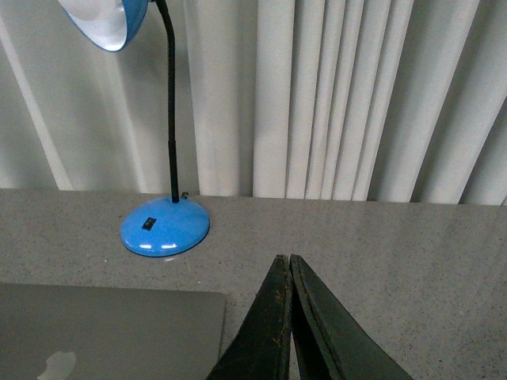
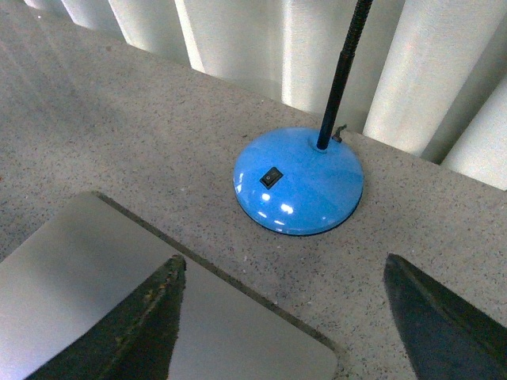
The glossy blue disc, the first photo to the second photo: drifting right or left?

right

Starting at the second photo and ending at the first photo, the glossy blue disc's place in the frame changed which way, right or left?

left

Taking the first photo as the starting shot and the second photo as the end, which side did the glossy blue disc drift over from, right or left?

left

